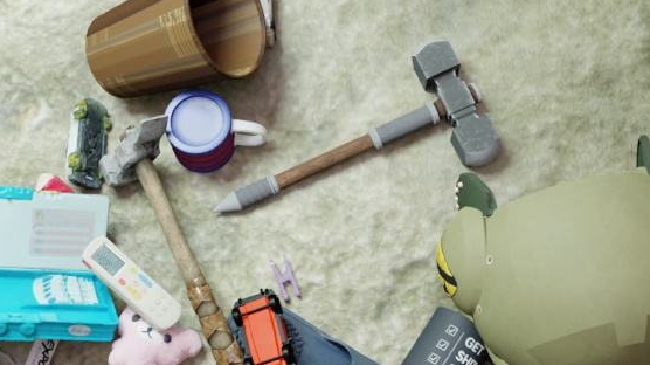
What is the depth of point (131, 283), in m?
1.143
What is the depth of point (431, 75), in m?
1.182
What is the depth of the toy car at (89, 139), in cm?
123.9
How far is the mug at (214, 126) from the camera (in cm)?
120.5
